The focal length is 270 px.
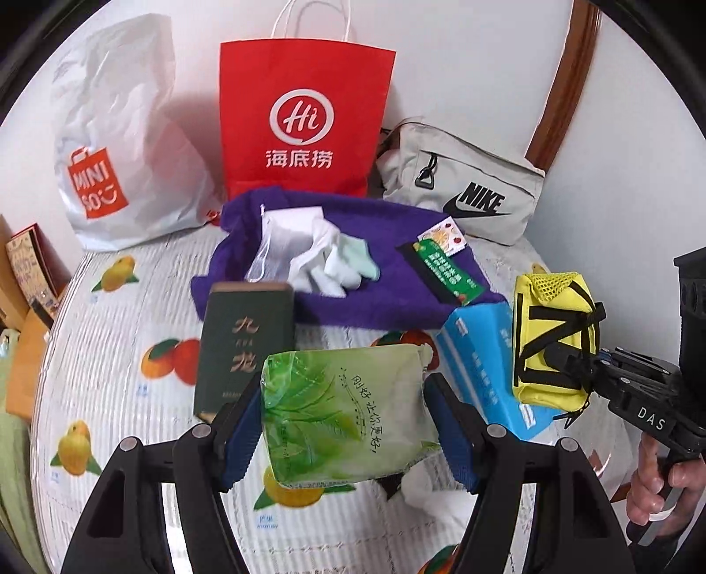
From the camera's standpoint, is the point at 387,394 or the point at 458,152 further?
the point at 458,152

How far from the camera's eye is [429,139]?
373mm

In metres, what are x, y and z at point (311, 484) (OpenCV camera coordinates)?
(-0.015, 0.072, 0.093)

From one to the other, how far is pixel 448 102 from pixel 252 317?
1.804 feet

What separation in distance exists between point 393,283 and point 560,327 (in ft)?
0.721

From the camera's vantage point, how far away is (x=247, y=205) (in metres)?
0.346

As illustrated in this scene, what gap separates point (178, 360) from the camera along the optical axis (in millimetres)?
235

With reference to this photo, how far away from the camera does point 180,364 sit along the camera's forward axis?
233 millimetres

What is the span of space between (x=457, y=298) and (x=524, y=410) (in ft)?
0.563

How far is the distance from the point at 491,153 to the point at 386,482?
508 mm

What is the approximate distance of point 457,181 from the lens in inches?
15.44

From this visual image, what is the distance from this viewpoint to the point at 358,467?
9.3 centimetres

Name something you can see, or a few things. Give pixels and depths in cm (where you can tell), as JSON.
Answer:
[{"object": "green tissue pack", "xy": [347, 417], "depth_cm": 9.9}, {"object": "desk", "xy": [110, 317]}]

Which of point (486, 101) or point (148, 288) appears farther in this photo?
point (486, 101)

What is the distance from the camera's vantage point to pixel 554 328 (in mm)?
153

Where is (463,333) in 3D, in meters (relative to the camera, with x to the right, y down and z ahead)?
(0.116, 0.027, 0.255)

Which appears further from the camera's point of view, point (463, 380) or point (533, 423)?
point (463, 380)

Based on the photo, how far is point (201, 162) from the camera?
1.020ft
